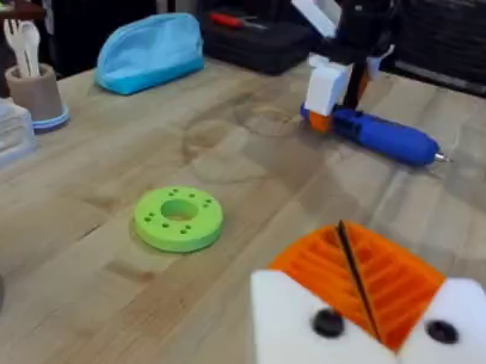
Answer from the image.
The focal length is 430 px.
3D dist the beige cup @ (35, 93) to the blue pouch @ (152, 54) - 23.0 cm.
